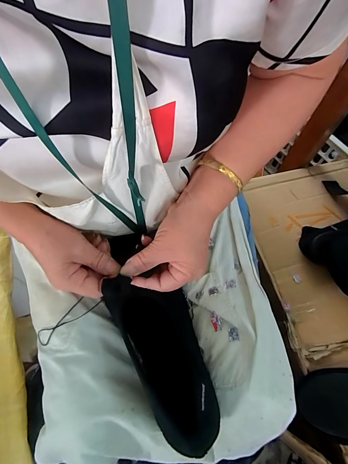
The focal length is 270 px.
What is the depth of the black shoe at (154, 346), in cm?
31.5
